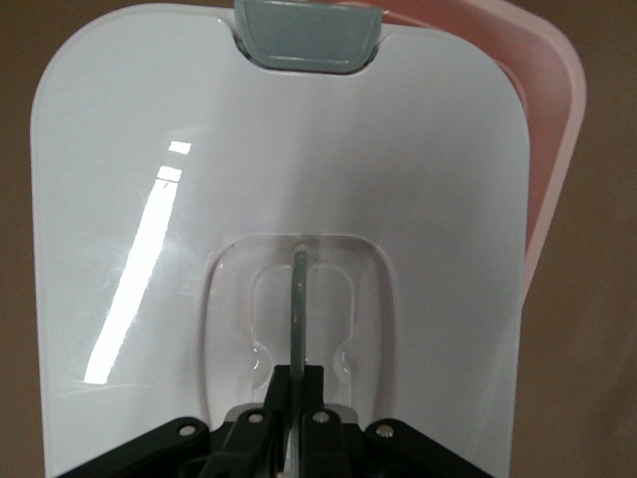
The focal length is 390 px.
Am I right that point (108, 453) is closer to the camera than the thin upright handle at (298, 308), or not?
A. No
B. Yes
B
